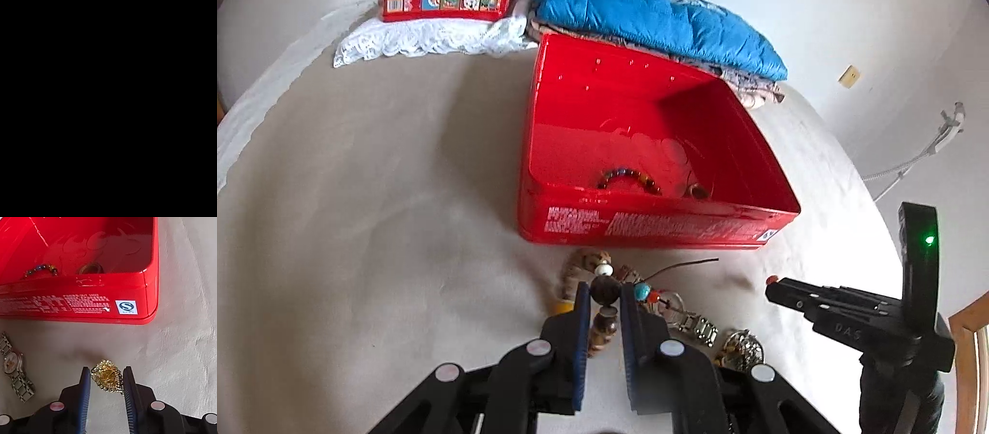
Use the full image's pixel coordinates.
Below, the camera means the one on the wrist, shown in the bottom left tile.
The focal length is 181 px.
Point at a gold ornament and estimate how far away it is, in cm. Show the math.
Pixel: (106, 375)
Edges: (100, 388), (119, 369)
Size in pixels = sqrt((119 - 100)^2 + (388 - 369)^2) = 27 px
Real size: about 2.0 cm
Depth = focal length * real size / size in pixels = 181 * 2.0 / 27 = 13.4 cm
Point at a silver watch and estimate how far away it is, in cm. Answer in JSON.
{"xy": [13, 366], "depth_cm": 17.0}
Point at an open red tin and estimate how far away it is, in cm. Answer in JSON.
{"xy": [59, 304], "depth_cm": 15.2}
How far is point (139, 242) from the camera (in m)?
0.210
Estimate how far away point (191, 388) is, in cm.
12.7
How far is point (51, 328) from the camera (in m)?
0.185
